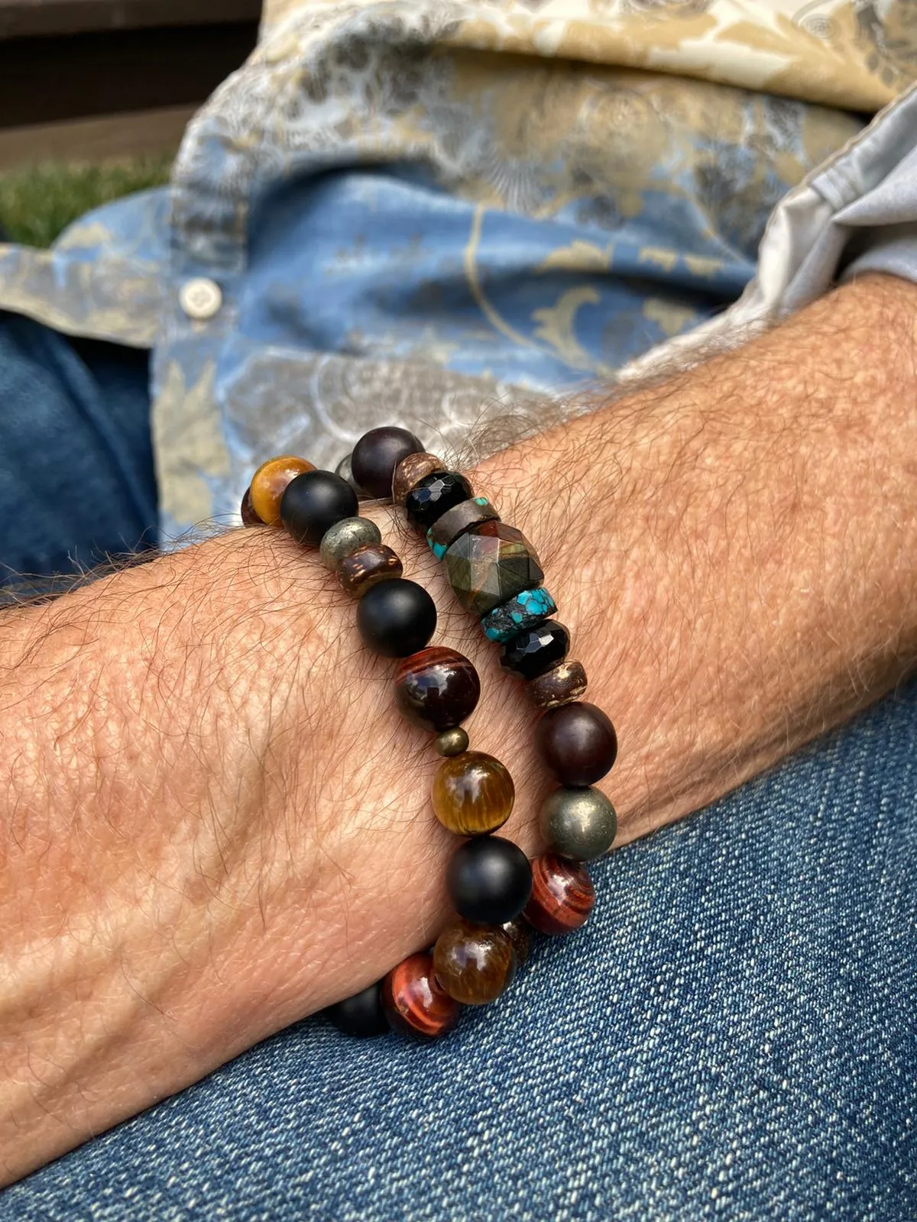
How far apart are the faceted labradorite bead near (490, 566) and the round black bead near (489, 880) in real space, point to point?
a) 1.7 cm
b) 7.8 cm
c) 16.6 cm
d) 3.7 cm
d
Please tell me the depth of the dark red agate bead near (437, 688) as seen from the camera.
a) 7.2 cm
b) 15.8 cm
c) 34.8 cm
b
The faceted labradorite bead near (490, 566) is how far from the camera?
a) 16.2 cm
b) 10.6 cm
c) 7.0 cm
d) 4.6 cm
a
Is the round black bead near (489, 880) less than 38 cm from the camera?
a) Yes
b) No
a
